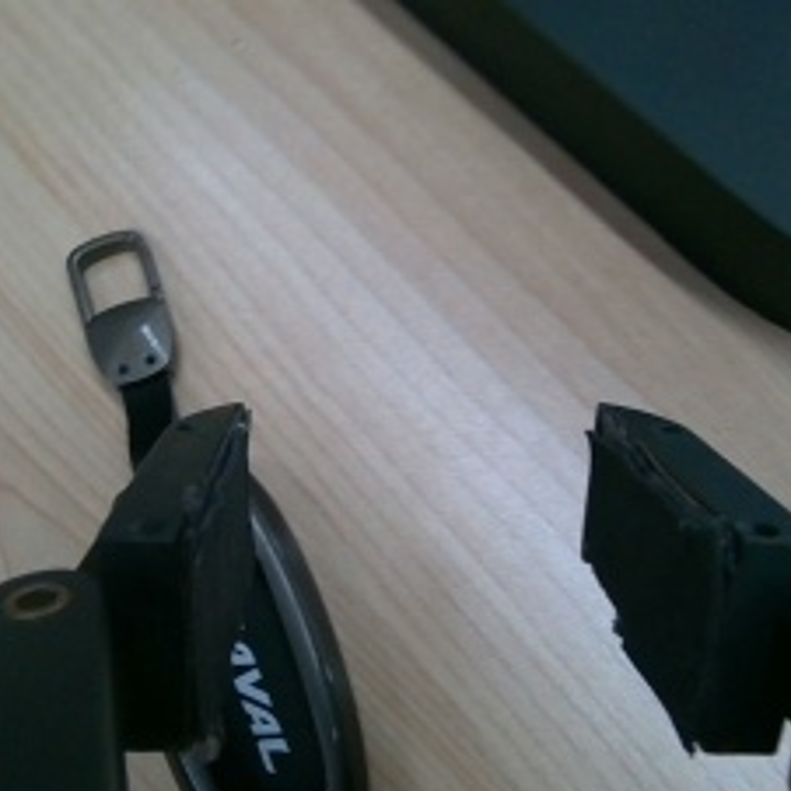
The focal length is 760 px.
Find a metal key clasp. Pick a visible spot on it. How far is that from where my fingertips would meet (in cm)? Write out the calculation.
Where the fingertips would meet: at (415, 463), depth ≈ 11.2 cm
Metal key clasp: at (127, 330), depth ≈ 18.2 cm
Ahead = object depth - fingertip depth = 18.2 - 11.2 = 7.0 cm
Right of the fingertips ≈ -6.3 cm
Down from the fingertips ≈ -2.8 cm
Straight-line distance = √(ahead² + right² + down²) = √(7.0² + (-6.3)² + (-2.8)²) = 9.8 cm
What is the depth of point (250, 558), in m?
0.101
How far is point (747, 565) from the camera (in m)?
0.070
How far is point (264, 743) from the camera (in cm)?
15.6
